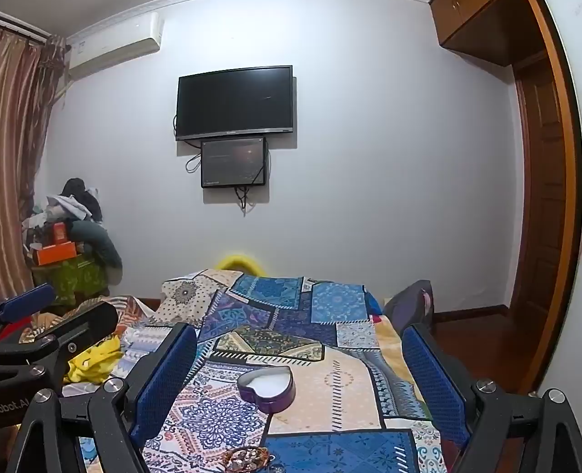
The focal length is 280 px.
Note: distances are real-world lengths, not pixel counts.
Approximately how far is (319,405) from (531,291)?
1.981 m

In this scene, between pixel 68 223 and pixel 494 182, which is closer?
pixel 68 223

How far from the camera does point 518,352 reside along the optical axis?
126.7cm

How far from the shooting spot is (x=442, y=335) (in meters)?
1.625

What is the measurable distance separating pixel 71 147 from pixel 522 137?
11.382ft

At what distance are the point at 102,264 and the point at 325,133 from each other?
5.750ft

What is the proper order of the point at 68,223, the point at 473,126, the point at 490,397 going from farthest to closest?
the point at 473,126 → the point at 68,223 → the point at 490,397

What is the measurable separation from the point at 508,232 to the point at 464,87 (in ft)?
3.699

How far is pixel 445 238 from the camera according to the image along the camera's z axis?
170.0 centimetres

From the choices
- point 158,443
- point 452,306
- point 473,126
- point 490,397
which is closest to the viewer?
point 490,397

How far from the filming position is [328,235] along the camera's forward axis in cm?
171.4

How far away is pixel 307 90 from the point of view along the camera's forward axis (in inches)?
62.00

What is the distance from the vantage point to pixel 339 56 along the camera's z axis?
1529 mm

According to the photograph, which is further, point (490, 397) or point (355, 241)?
point (355, 241)

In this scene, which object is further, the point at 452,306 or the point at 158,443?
the point at 452,306

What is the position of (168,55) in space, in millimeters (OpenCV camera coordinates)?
(-864, -1284, 1543)

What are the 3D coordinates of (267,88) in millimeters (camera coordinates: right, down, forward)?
(-145, -886, 1515)

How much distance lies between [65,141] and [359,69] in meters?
2.262

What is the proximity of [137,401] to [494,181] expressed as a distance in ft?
7.295

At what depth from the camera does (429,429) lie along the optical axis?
0.978 feet

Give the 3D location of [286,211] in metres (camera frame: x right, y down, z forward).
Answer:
(-0.029, -0.150, 1.698)

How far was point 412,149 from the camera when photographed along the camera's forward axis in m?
1.614

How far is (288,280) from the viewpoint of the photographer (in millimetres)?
1149
